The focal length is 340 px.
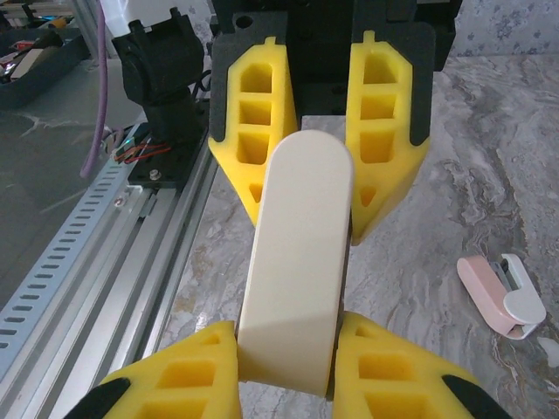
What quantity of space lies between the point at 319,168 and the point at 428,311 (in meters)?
0.234

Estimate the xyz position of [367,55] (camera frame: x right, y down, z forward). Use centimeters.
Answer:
(2.8, -4.9, 10.8)

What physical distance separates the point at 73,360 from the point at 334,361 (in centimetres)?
26.6

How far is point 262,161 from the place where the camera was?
12.1 centimetres

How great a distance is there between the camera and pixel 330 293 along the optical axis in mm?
77

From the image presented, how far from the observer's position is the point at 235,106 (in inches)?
4.48

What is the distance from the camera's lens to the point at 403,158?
0.342 feet

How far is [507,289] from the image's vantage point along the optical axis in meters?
0.255

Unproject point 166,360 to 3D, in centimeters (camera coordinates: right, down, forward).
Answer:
(-2.4, 3.1, 7.0)

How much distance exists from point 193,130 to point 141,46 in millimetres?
123

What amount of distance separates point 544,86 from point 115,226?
623 mm

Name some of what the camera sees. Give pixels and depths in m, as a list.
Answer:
- stapler [301, 245]: 0.079 m

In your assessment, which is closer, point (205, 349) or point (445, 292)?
point (205, 349)

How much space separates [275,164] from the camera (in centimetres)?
8.4

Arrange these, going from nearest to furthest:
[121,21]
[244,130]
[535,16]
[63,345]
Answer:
[244,130]
[63,345]
[121,21]
[535,16]

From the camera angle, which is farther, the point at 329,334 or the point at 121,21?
the point at 121,21

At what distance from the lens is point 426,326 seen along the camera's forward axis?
26.1 cm

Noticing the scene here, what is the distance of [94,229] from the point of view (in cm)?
35.9
